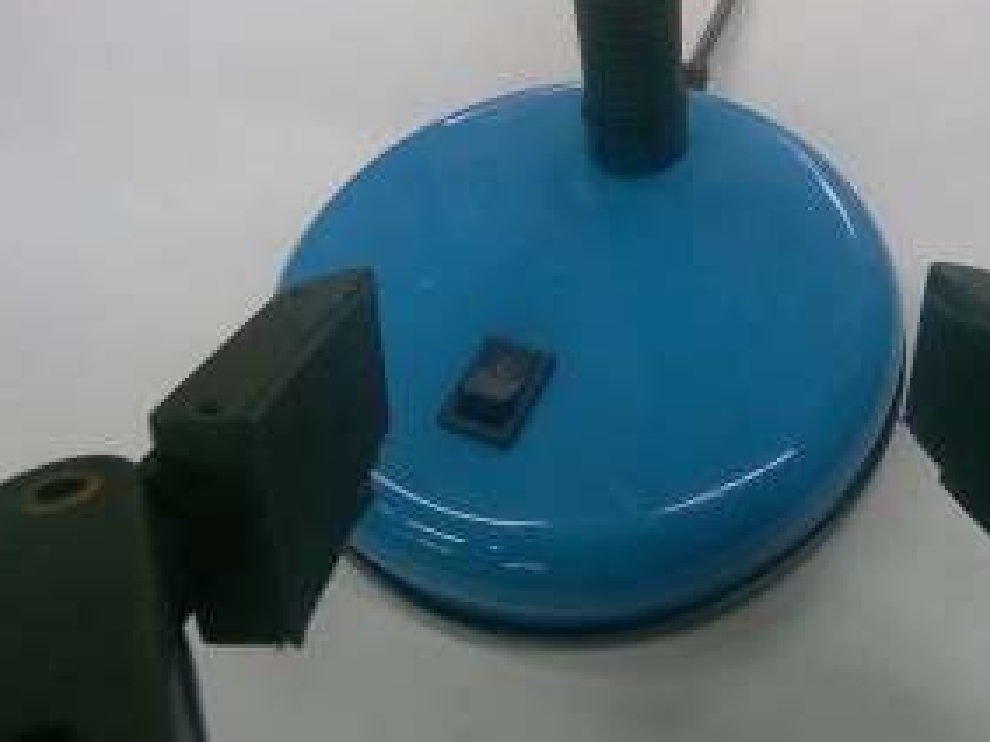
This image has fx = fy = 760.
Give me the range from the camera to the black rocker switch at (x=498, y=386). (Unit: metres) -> 0.142 m.
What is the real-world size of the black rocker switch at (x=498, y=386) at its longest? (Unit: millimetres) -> 21 mm.
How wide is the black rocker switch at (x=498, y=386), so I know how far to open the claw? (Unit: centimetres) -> 1.4 cm.
